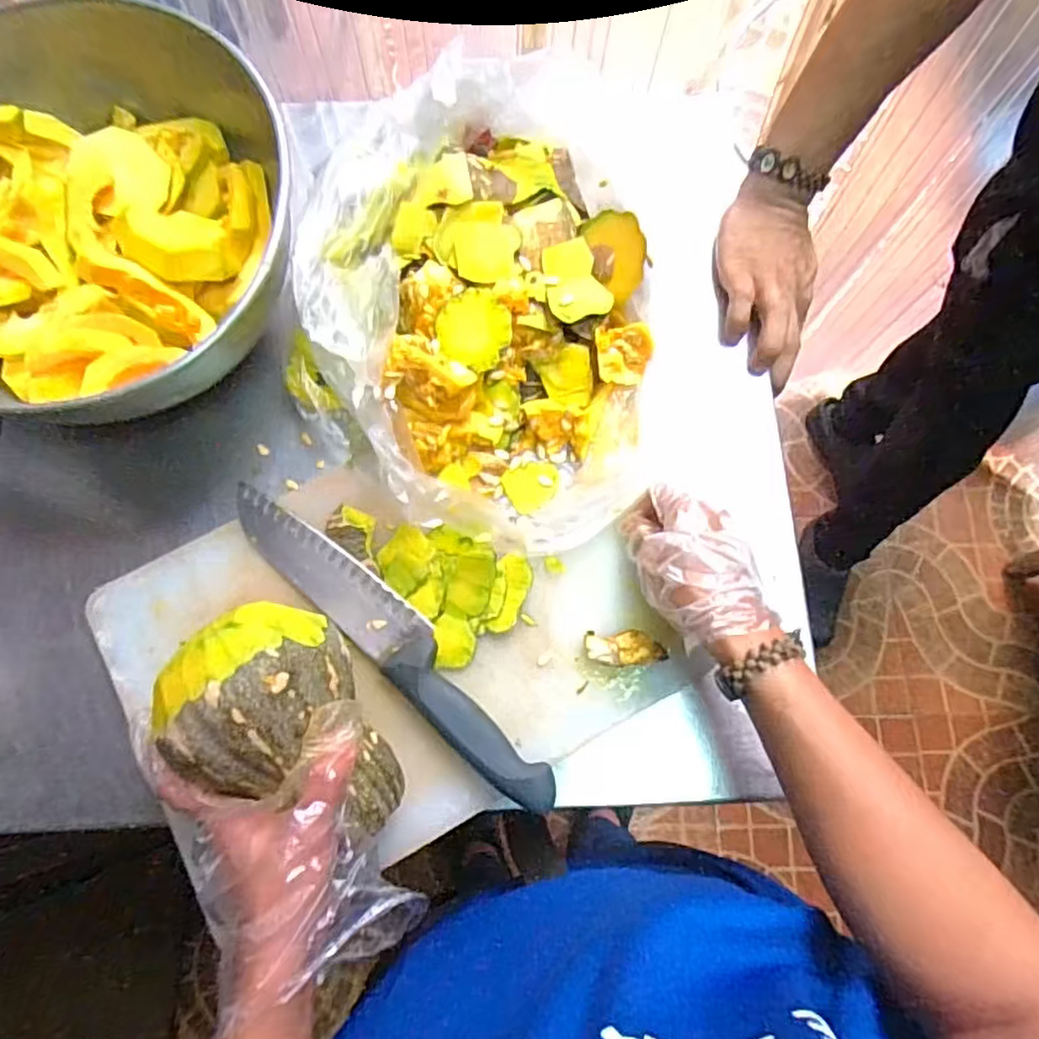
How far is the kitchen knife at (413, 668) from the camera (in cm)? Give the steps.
Edge pixels: (241, 483), (554, 801)
True size across the view ~ 29.8 cm
Size in pixels = sqrt((554 - 241)**2 + (801 - 483)**2) = 446 px
Focal length ~ 650 px
Distance = focal length * true size / size in pixels = 650 * 29.8 / 446 = 43.4 cm
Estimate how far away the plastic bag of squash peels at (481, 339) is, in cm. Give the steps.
Edge pixels: (529, 57), (529, 553)
True size across the view ~ 34.3 cm
Size in pixels = 553 - 57 = 496 px
Distance = focal length * true size / size in pixels = 650 * 34.3 / 496 = 44.9 cm
